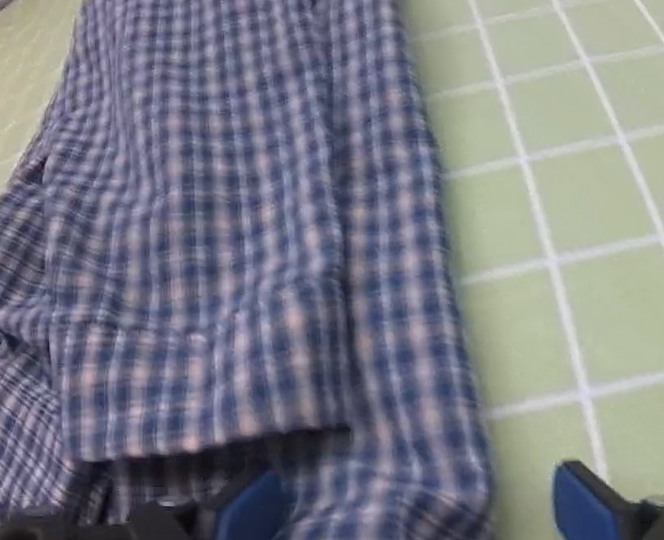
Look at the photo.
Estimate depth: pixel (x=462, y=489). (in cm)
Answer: roughly 14.4 cm
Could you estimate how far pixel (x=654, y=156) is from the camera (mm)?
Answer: roughly 189 mm
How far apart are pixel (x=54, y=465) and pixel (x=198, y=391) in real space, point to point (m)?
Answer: roughly 0.065 m
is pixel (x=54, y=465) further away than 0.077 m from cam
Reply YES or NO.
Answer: YES
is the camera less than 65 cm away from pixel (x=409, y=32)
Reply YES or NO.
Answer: YES
